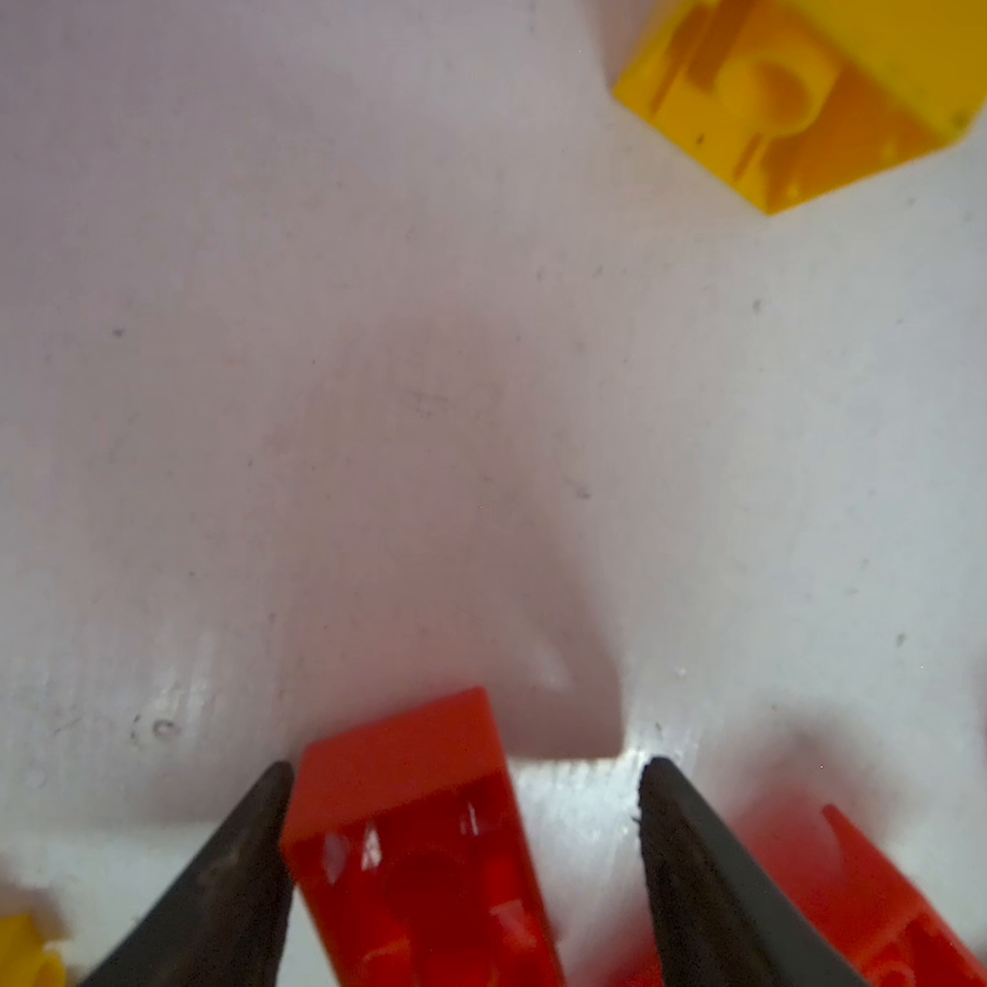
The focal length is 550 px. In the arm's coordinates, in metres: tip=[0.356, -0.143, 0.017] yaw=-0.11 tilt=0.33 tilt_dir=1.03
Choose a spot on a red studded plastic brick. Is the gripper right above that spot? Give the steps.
Red studded plastic brick: pixel (404, 848)
Going straight down, the gripper lands at: (459, 797)
Error right in the image ≈ -0.011 m
Error up in the image ≈ 0.006 m (as if seen from straight overhead; perspective puts the point's pixel below the landing spot)
Image right, in the arm's axes = (cos(yaw), sin(yaw)) = (cos(-0.11), sin(-0.11)) = (0.994, -0.110)
Image up, in the arm's axes = (-sin(yaw), cos(yaw)) = (0.110, 0.994)
Move = error right * image right + error up * image up = -0.011 * (0.994, -0.110) + 0.006 * (0.110, 0.994) = (-0.010, 0.007) m
Target = tip + move = (0.356, -0.143) + (-0.010, 0.007) = (0.346, -0.136) m
Distance to move = sqrt((-0.010)^2 + 0.007^2) = 0.012 m
Lined up (within 0.02 m)? 0.012 < 0.02, so yes
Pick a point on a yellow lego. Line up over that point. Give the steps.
Yellow lego: pixel (804, 94)
Going straight down, the gripper lands at: (459, 797)
Error right in the image ≈ 0.039 m
Error up in the image ≈ 0.098 m
Image right, in the arm's axes = (cos(yaw), sin(yaw)) = (cos(-0.11), sin(-0.11)) = (0.994, -0.110)
Image up, in the arm's axes = (-sin(yaw), cos(yaw)) = (0.110, 0.994)
Move = error right * image right + error up * image up = 0.039 * (0.994, -0.110) + 0.098 * (0.110, 0.994) = (0.050, 0.093) m
Target = tip + move = (0.356, -0.143) + (0.050, 0.093) = (0.406, -0.050) m
Distance to move = sqrt(0.050^2 + 0.093^2) = 0.106 m
Lined up before moving (within 0.02 m)? 0.106 >= 0.02, so no
